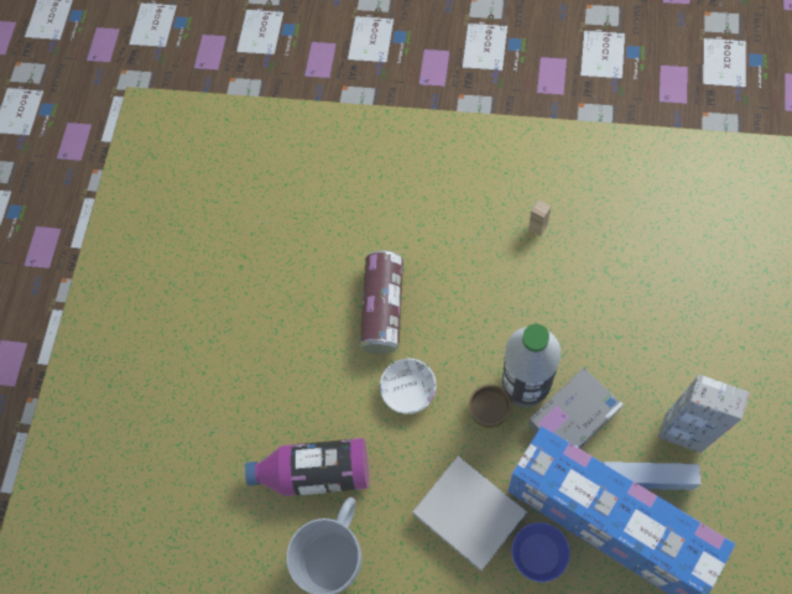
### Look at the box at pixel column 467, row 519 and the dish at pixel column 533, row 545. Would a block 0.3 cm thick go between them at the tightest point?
yes

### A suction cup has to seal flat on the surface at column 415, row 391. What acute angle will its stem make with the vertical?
0 degrees

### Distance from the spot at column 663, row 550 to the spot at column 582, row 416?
21.0 cm

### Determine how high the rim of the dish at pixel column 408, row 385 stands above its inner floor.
2.2 cm

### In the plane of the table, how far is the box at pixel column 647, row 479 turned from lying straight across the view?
2 degrees

